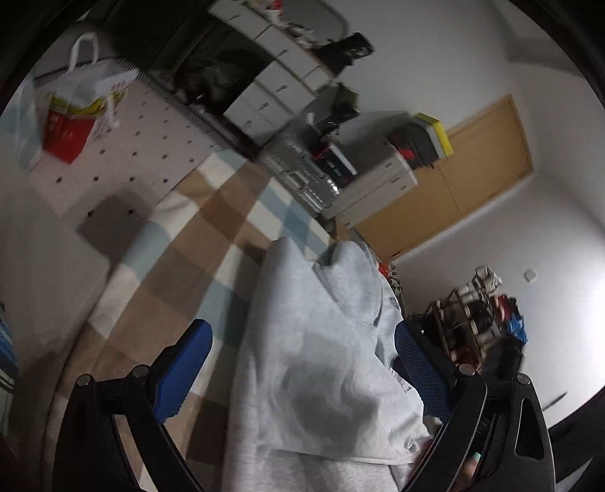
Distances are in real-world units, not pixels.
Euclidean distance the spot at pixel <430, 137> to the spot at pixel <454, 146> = 1.7 ft
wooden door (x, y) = <473, 170>
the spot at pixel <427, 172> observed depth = 5.0 ft
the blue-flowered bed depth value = not found
